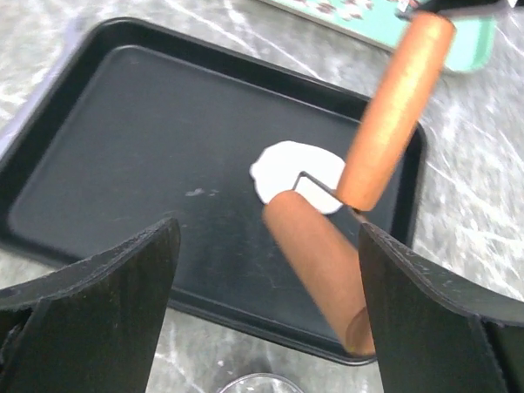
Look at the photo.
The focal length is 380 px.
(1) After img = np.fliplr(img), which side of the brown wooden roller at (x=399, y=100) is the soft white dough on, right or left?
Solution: Right
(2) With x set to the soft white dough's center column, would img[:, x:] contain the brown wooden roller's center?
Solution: Yes
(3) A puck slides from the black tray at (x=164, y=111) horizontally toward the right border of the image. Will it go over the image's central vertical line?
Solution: Yes
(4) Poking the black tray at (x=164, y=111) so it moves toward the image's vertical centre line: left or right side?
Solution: Left
